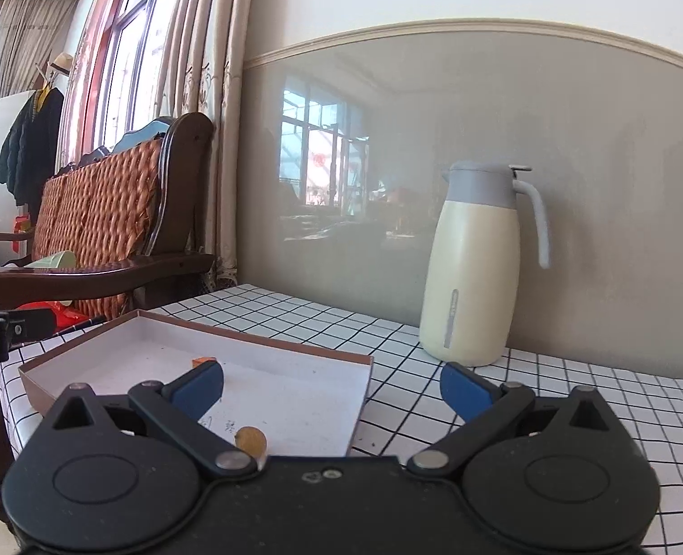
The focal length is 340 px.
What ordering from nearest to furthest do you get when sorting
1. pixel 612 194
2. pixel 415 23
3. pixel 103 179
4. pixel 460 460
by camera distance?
pixel 460 460 < pixel 612 194 < pixel 415 23 < pixel 103 179

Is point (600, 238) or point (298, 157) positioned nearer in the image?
point (600, 238)

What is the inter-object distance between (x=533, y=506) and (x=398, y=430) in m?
0.28

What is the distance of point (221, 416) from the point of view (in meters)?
0.29

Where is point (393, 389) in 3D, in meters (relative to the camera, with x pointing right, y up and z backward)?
(0.060, -0.128, -0.369)

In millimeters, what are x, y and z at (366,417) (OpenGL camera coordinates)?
(25, -140, -317)

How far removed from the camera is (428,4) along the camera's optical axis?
1.577 feet

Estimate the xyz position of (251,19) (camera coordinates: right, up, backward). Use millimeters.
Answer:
(-241, 712, -701)

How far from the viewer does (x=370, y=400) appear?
0.35 metres

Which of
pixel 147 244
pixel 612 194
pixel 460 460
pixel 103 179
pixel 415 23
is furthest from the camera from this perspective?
pixel 103 179

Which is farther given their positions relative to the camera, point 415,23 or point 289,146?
point 289,146

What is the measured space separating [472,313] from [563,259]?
0.21 metres

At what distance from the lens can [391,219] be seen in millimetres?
595

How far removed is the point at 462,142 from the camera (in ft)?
1.66

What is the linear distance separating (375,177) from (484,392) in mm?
546

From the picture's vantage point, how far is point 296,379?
0.37 meters

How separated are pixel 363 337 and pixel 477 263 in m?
0.21

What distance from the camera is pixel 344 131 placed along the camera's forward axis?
61.2 cm

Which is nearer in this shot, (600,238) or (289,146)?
(600,238)

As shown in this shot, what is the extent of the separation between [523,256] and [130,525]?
1.834 ft

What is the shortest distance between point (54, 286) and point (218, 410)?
38.8 cm

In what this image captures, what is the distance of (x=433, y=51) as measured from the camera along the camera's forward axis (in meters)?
0.49

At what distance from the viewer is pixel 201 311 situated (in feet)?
1.84
